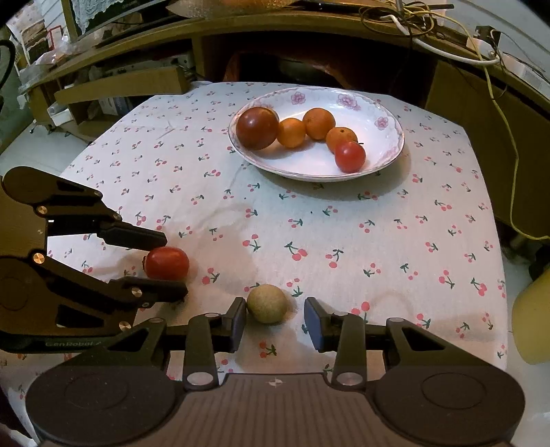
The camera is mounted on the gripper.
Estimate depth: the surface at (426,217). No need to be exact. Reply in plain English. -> Its depth is about 20 cm.
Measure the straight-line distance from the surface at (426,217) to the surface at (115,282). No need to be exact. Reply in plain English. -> Straight line: 24 cm.
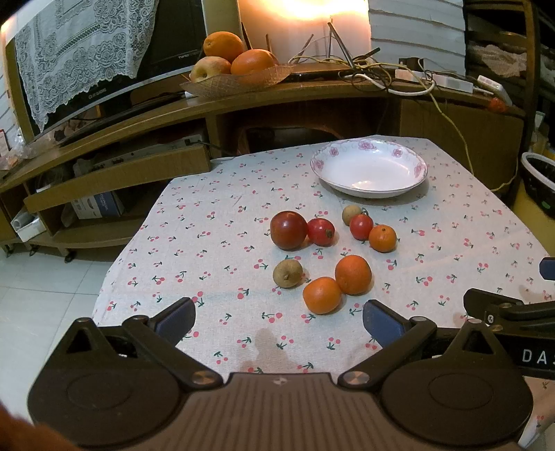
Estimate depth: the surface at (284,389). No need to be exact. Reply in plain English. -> Its depth is about 6 cm.
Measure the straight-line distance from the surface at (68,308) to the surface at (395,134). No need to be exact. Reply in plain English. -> Straight line: 101 cm.
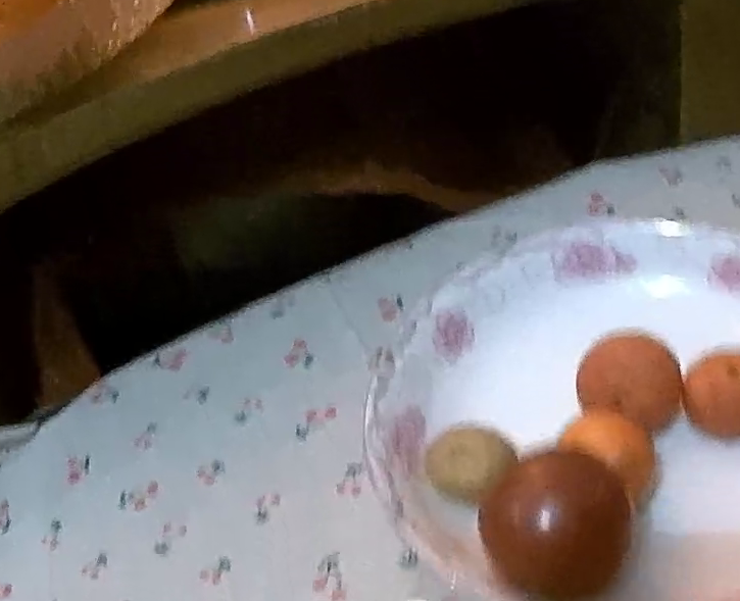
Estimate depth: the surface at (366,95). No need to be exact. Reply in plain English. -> Its depth is about 42 cm.
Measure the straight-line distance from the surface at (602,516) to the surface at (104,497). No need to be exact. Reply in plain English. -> Straight line: 21 cm.
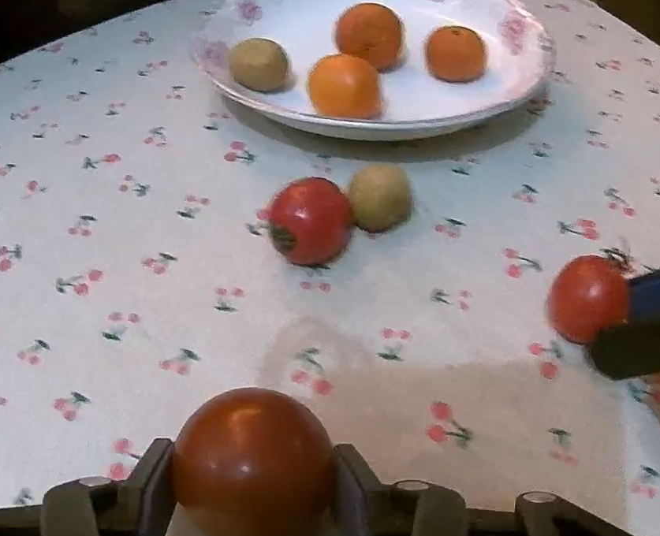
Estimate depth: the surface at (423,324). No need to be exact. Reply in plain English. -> Its depth is about 20 cm.
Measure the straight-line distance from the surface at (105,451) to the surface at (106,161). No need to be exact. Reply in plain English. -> Straight line: 15 cm.
